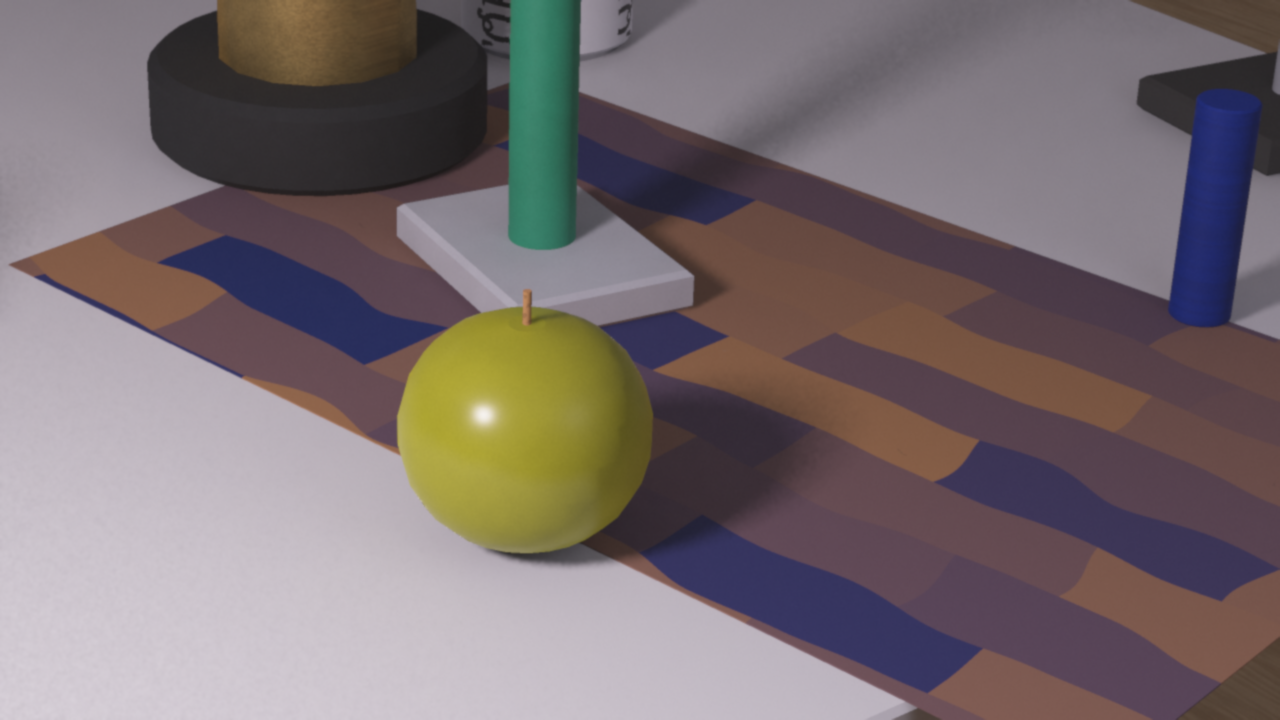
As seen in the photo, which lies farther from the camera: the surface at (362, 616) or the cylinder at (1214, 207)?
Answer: cylinder at (1214, 207)
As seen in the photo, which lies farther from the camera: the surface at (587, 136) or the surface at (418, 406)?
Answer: surface at (587, 136)
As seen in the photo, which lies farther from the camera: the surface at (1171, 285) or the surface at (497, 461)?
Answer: surface at (1171, 285)
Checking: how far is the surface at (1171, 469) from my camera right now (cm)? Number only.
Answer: 82.1
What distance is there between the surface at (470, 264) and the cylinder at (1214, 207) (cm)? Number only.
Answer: 25.3
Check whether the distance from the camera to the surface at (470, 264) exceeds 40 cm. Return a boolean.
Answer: True
